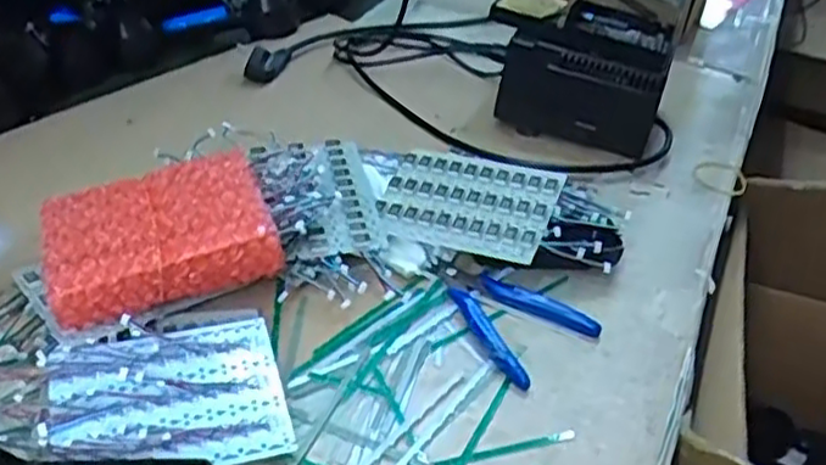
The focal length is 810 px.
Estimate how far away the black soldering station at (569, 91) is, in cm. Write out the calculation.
Endpoints: (502, 69), (657, 110)
Physical size ≈ 14.2 cm
Apparent size = √((657 - 502)² + (110 - 69)²) = 160 px
Distance from the camera = focal length · physical size / apparent size = 810 · 14.2 / 160 = 71.9 cm
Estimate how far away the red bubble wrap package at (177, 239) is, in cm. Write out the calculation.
Endpoints: (42, 271), (269, 210)
Physical size ≈ 15.5 cm
Apparent size = √((269 - 42)² + (271 - 210)²) = 235 px
Distance from the camera = focal length · physical size / apparent size = 810 · 15.5 / 235 = 53.4 cm
